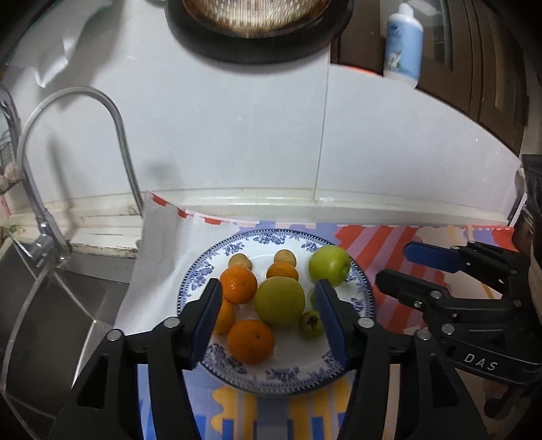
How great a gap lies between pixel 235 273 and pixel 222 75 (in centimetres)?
23.6

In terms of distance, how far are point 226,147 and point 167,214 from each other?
119mm

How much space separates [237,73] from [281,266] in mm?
239

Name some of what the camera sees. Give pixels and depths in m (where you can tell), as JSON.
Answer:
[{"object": "tap", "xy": [78, 91]}, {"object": "orange", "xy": [238, 284], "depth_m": 0.199}, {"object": "blue-patterned plate", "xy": [364, 288], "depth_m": 0.221}, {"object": "striped cloth", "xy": [390, 244], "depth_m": 0.300}, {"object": "yellow-green pear", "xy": [279, 300], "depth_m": 0.174}]

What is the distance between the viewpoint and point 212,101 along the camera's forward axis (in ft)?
0.729

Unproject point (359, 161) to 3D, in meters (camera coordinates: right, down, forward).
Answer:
(0.134, -0.101, 0.275)

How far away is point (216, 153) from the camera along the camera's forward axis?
269mm

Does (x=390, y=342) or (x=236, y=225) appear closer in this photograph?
(x=390, y=342)

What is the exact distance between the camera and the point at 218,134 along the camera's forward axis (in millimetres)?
252

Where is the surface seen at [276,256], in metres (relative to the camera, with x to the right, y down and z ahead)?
(0.010, 0.032, 0.250)

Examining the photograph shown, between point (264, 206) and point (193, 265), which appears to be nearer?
point (193, 265)

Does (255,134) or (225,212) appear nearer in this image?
(255,134)

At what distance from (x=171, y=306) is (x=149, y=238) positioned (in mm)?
83

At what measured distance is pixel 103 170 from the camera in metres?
0.269

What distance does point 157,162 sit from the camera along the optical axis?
0.271 m

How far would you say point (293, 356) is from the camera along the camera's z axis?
0.551 ft

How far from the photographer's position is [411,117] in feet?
0.730

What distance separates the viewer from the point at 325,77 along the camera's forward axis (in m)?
0.202
